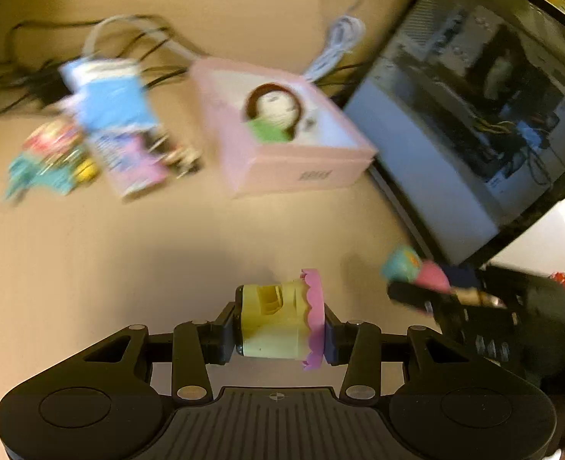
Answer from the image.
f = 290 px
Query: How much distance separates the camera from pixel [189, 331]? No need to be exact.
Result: 9 centimetres
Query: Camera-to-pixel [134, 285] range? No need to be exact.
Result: 20 centimetres
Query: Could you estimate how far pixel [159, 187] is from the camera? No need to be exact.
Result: 27 centimetres
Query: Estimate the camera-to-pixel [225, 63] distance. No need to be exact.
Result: 37 centimetres
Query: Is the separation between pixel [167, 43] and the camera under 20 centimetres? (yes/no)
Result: no
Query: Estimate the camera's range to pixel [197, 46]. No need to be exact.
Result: 36 centimetres
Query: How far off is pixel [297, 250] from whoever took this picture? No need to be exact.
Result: 30 centimetres
